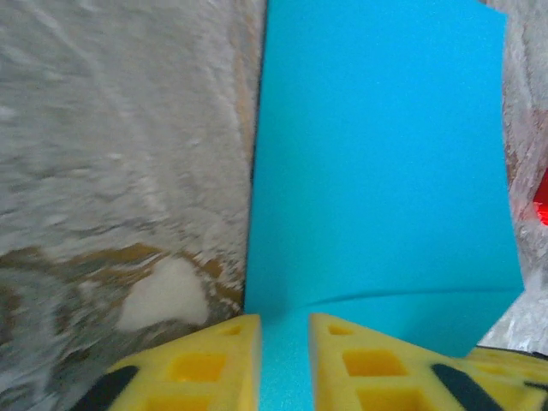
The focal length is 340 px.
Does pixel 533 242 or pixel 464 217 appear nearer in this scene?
pixel 464 217

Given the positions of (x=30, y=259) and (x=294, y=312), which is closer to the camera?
(x=30, y=259)

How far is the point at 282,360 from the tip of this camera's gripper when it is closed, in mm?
17

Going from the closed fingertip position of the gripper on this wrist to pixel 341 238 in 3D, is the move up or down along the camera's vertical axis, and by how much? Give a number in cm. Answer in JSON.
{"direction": "up", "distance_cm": 2.5}

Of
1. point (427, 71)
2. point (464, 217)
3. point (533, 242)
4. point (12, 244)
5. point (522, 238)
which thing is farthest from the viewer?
point (533, 242)

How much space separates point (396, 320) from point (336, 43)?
0.343ft

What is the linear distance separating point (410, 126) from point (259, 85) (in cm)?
6.3

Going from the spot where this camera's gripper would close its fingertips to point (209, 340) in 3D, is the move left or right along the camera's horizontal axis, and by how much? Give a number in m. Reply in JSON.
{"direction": "left", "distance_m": 0.016}

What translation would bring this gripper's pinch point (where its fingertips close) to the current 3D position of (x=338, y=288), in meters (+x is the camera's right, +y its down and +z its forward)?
(0.019, -0.008, 0.019)

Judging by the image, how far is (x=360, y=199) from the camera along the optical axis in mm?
110

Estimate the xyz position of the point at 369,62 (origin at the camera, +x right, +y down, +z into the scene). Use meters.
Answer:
(0.027, -0.043, 0.100)

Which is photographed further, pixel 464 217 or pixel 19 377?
pixel 464 217

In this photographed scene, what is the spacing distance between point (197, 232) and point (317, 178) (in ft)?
0.125

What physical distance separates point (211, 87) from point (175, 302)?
50 mm

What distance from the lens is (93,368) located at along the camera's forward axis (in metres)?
0.071

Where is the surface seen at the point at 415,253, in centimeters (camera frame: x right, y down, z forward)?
(5.4, 1.9, 13.1)

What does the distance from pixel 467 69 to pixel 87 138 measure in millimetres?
138

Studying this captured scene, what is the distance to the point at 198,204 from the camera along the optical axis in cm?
7.7

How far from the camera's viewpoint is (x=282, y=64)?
8.2 cm

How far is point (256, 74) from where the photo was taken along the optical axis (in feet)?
0.258

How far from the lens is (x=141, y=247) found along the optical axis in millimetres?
71

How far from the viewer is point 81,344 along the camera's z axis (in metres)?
0.068

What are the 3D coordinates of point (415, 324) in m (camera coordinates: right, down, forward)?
(0.057, 0.049, 0.138)

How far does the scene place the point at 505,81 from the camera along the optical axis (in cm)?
16.2

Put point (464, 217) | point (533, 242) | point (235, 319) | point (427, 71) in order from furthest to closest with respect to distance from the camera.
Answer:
1. point (533, 242)
2. point (464, 217)
3. point (427, 71)
4. point (235, 319)

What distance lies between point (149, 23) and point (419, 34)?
9.0cm

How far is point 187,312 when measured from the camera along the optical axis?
0.082 meters
